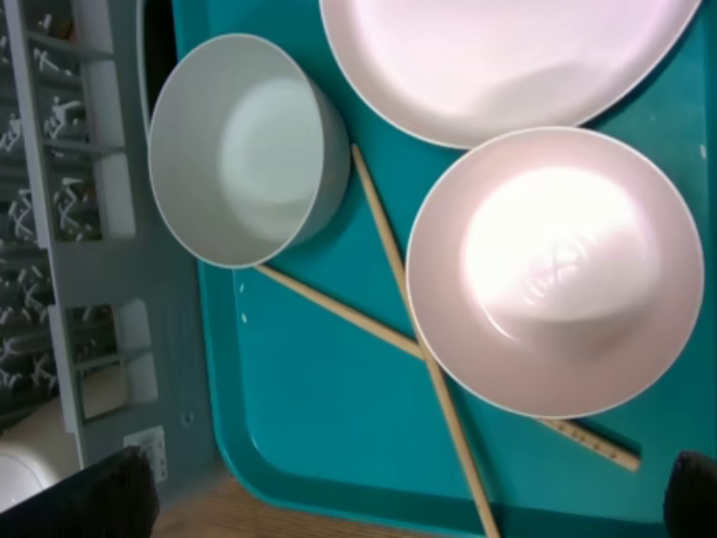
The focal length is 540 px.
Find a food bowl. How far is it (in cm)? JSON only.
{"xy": [556, 265], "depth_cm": 25.8}
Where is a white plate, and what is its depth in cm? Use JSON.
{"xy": [476, 63], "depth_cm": 26.5}
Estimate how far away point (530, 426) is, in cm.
27.5
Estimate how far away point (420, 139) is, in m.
0.26
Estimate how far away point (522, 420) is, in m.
0.28
